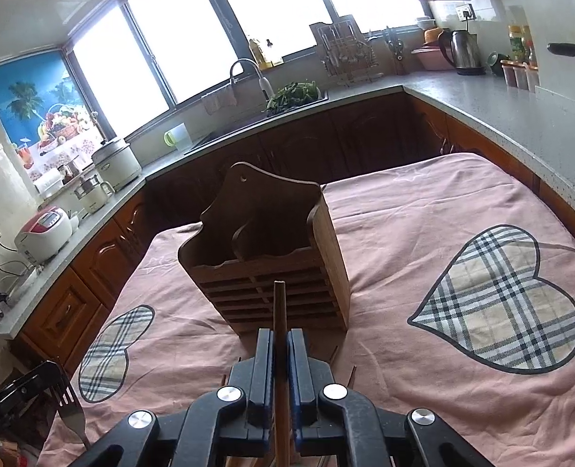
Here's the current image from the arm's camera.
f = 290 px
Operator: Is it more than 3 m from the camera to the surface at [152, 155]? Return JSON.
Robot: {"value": false}
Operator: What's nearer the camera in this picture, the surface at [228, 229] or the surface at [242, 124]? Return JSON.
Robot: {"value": "surface at [228, 229]"}
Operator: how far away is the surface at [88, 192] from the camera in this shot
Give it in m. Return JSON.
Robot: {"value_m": 1.33}
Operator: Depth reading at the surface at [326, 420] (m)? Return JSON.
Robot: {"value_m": 0.07}
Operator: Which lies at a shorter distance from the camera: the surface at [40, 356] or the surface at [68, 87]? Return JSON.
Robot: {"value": "surface at [40, 356]"}
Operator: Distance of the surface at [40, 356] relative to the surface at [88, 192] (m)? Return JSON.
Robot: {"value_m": 0.96}
